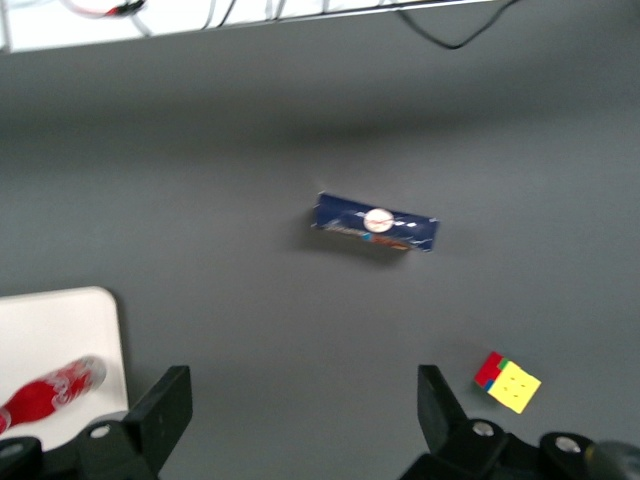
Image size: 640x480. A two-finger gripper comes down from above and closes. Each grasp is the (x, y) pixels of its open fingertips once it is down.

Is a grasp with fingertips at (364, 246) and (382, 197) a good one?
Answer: Yes

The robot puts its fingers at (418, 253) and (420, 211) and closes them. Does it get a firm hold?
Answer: No

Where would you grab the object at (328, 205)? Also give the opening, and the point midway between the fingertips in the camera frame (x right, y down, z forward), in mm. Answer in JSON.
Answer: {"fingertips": [[368, 242], [377, 201]], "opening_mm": 56, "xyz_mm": [64, -24, 509]}

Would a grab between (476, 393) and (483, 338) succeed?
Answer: No

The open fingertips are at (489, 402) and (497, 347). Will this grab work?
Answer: Yes

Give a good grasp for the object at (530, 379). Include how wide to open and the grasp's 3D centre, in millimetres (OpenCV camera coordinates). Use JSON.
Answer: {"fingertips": [[490, 406], [517, 353]], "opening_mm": 90, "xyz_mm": [272, 212, 580]}

